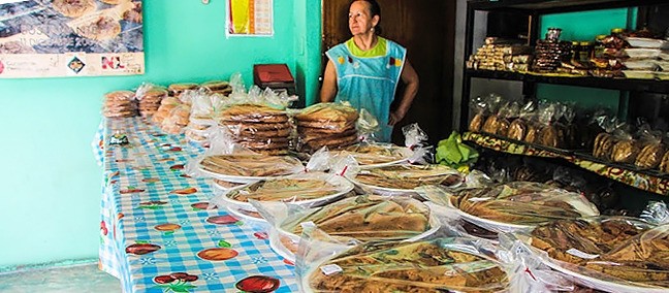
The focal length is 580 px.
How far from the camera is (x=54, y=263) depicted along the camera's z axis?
11.4ft

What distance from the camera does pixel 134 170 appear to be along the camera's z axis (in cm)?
193

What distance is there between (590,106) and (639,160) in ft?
2.21

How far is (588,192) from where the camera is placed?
2.57 m

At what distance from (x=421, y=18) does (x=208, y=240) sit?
2724mm

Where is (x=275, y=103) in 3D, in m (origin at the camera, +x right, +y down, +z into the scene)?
(-0.23, -0.16, 2.18)

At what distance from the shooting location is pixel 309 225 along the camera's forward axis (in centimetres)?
108

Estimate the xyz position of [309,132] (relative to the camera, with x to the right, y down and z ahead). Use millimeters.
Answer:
(-92, -51, 2098)

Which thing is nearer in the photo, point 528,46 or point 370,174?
point 370,174

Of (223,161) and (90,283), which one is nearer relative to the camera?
(223,161)

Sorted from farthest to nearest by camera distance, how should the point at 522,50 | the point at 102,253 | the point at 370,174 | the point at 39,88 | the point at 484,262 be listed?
1. the point at 39,88
2. the point at 522,50
3. the point at 102,253
4. the point at 370,174
5. the point at 484,262

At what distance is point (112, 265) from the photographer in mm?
1693

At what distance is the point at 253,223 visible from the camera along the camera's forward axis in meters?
1.33

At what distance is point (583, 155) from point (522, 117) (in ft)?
1.43

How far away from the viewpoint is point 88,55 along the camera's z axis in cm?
328

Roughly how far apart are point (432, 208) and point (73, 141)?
281 cm

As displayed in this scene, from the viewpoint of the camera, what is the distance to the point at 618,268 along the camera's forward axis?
0.85 metres

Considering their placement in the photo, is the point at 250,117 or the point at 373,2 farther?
the point at 373,2

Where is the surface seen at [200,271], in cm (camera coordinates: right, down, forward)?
(-25, 23, 106)

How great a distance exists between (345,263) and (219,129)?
1.24 m

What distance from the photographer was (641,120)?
2.43m

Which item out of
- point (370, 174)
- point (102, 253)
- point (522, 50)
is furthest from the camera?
point (522, 50)

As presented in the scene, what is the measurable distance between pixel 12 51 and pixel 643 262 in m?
3.26
